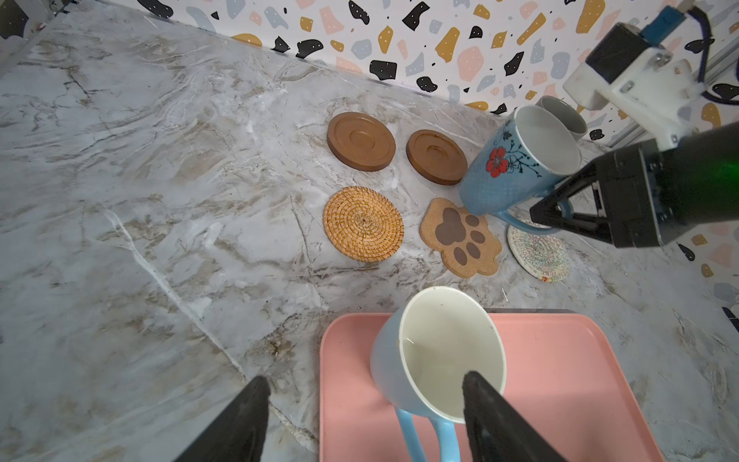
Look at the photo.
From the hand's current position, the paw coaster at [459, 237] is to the right.
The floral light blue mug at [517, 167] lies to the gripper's right.
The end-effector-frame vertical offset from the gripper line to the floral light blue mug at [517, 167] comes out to 34 millimetres up.
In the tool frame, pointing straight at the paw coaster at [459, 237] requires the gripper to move down.
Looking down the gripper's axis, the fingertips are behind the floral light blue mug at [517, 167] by 188 millimetres.
